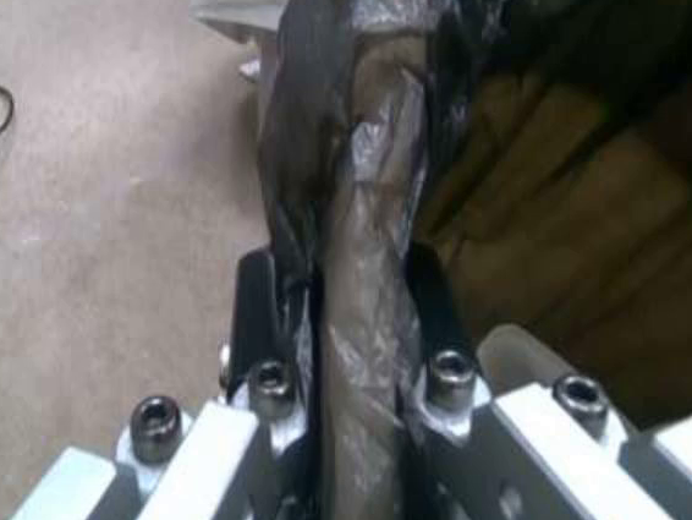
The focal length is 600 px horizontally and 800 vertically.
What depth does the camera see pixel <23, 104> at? 0.826 metres
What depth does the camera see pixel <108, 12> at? 1.056 metres
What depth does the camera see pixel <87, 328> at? 0.584 metres
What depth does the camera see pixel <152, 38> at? 1.002 metres
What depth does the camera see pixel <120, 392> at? 0.544 metres
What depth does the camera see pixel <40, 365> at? 0.548 metres
